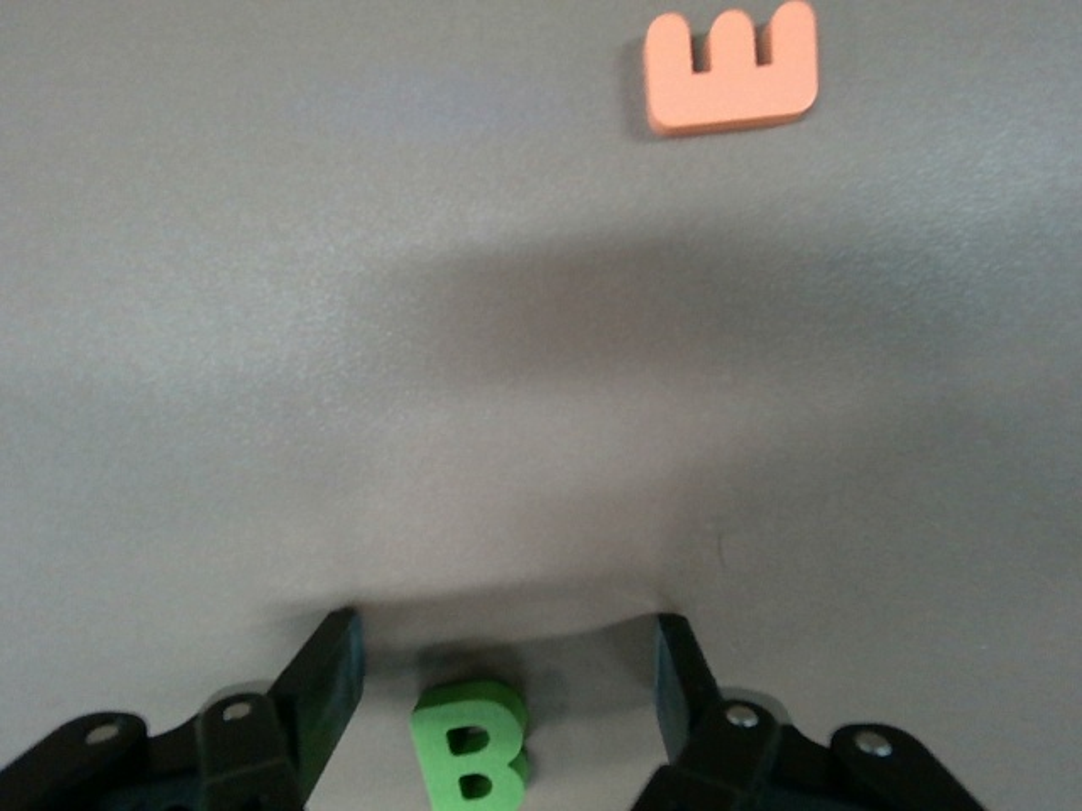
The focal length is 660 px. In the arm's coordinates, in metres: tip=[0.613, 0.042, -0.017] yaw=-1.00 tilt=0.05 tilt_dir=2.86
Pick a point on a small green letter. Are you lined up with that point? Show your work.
Small green letter: at (467, 727)
Spot straight below the gripper: (505, 660)
Offset right in the image ≈ -0.008 m
Offset up in the image ≈ -0.009 m
Image right, in the arm's axes = (cos(yaw), sin(yaw)) = (cos(-1.00), sin(-1.00)) = (0.540, -0.841)
Image up, in the arm's axes = (-sin(yaw), cos(yaw)) = (0.841, 0.540)
Move = offset right * image right + offset up * image up = -0.008 * (0.540, -0.841) + (-0.009) * (0.841, 0.540) = (-0.012, 0.002) m
Goal = tip + move = (0.613, 0.042) + (-0.012, 0.002) = (0.601, 0.044) m
Distance to move = sqrt((-0.012)^2 + 0.002^2) = 0.012 m
Lined up (within 0.02 m)? 0.012 < 0.02, so yes
